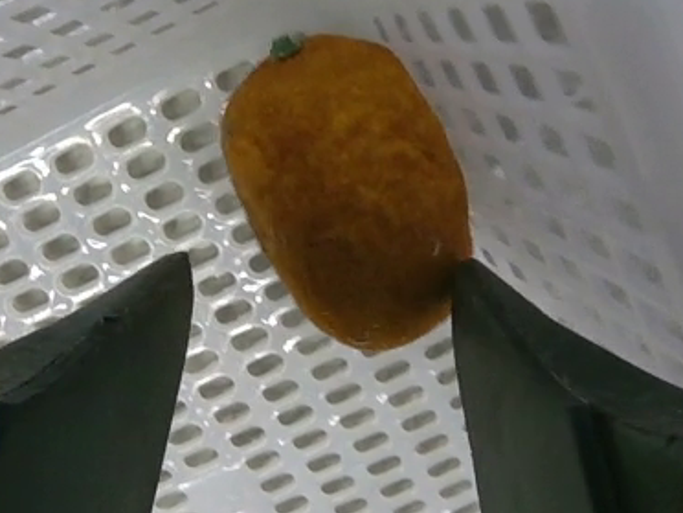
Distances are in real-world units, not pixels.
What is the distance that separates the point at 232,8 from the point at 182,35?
14mm

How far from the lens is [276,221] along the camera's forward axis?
141mm

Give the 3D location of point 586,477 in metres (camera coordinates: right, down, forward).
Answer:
(0.022, 0.020, 0.067)

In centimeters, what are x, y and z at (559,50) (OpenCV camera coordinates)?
(3.0, -2.9, 9.8)

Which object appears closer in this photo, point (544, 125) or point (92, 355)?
point (92, 355)

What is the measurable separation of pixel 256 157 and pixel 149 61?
49 mm

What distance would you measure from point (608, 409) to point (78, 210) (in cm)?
15.3

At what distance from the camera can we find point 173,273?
0.137 m

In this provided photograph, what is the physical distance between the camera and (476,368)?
0.121 metres

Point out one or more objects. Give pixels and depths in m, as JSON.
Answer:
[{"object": "orange-brown fruit", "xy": [347, 181], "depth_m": 0.133}, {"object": "white basket", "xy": [19, 26], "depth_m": 0.115}]

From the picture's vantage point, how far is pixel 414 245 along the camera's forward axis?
138mm

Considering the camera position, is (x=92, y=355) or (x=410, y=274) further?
(x=410, y=274)

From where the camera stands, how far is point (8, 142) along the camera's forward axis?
17.6 centimetres

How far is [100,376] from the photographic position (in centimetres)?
9.7

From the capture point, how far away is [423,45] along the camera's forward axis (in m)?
0.132

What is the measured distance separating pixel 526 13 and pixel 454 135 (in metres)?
0.049

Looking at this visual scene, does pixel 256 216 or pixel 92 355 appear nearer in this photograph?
pixel 92 355

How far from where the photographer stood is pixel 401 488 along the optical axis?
0.230 meters
